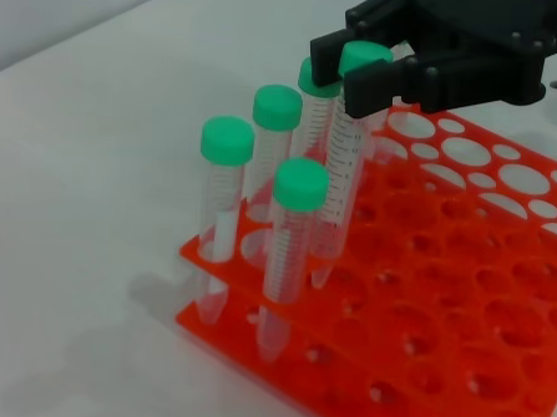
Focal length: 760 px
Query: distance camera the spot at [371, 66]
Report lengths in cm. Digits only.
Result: 29.7
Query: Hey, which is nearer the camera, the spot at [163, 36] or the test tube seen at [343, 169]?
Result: test tube seen at [343, 169]
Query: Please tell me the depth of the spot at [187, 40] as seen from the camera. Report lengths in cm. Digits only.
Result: 57.0
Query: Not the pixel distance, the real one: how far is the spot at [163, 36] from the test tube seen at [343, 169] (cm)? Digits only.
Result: 28.0
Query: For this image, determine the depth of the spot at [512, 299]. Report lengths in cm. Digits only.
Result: 34.6
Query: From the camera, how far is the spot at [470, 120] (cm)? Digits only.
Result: 54.7
